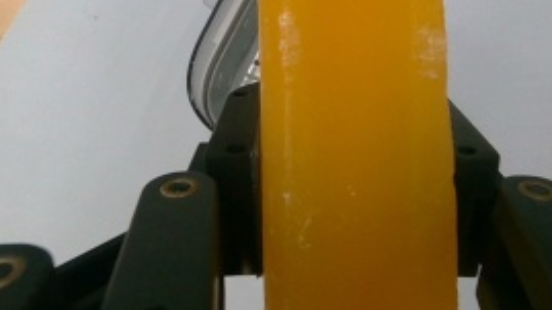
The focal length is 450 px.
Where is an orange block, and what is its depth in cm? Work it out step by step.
Position in the image: (358, 140)
Opposite edges: (261, 133), (450, 129)
Apparent size = sqrt((450 - 261)^2 + (133 - 129)^2) = 189 px
Physical size ≈ 3.3 cm
Depth = focal length * physical size / apparent size = 450 * 3.3 / 189 = 7.9 cm
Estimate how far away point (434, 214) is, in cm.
7.5
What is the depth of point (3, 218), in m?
0.27
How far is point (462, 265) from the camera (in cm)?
8.6
